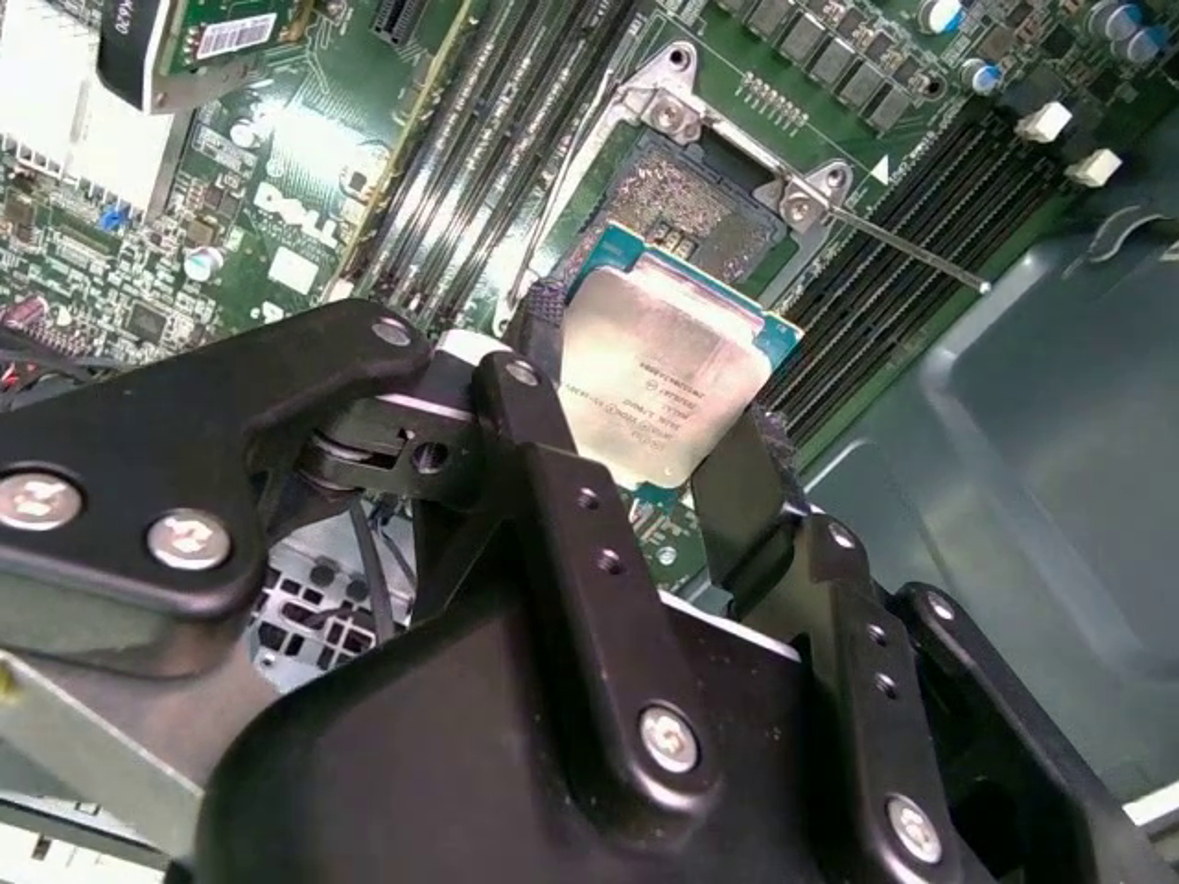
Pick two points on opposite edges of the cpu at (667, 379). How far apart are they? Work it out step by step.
Real span ≈ 4.1 cm
Edge pixels: (563, 317), (735, 420)
Span in the image = √((735 − 563)² + (420 − 317)²) = 200 px
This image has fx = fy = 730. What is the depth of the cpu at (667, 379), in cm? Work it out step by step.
Depth = focal length × real span ÷ span in the image = 730 × 4.1 ÷ 200 = 15.0 cm
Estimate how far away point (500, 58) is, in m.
0.194
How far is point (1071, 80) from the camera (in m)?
0.193
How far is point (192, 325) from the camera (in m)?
0.244
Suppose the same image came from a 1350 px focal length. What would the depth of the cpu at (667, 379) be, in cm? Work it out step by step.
Depth = focal length × real span ÷ span in the image = 1350 × 4.1 ÷ 200 = 27.7 cm
